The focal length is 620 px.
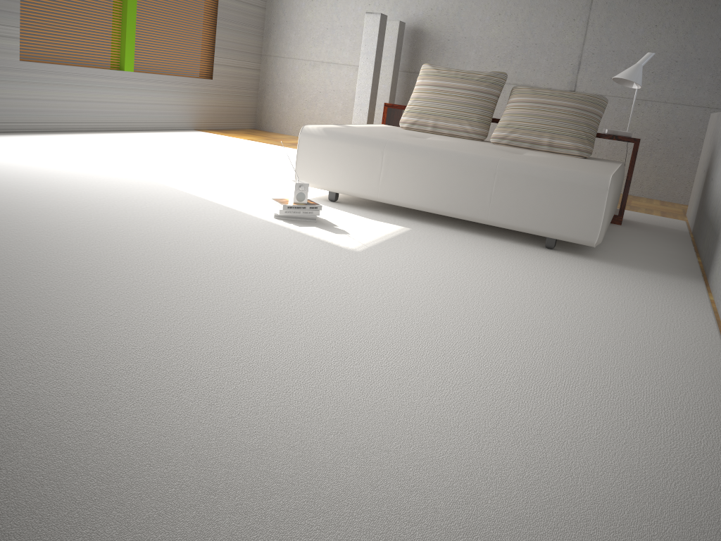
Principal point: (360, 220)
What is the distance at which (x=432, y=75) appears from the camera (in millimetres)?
5531

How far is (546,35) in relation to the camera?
742 cm

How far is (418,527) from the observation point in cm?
126

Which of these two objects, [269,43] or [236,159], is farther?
[269,43]

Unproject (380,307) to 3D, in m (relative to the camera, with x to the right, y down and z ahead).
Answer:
(0.08, 0.35, 2.49)

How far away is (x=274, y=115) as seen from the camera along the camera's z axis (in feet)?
30.1

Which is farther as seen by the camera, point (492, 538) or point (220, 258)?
point (220, 258)

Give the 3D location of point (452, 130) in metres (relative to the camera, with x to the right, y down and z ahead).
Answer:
(0.78, -0.76, 5.28)

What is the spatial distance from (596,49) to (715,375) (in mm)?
5768

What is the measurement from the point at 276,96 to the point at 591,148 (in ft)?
17.8

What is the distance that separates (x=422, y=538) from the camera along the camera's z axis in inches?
48.6

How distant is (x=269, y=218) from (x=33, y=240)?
134 centimetres

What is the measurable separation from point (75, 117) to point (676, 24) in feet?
21.4

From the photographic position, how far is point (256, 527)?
1205mm

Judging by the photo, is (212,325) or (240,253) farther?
(240,253)

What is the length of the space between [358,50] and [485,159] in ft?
16.4

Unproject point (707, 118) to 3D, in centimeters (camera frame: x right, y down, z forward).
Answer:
(381, -112, 684)

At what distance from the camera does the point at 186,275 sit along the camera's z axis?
101 inches

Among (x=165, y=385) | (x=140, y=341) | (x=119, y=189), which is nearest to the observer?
(x=165, y=385)

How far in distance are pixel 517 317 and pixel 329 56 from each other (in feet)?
22.1

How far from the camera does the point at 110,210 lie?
3.46 m

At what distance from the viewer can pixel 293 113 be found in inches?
356

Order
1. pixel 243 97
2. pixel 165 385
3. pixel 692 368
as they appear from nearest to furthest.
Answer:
1. pixel 165 385
2. pixel 692 368
3. pixel 243 97
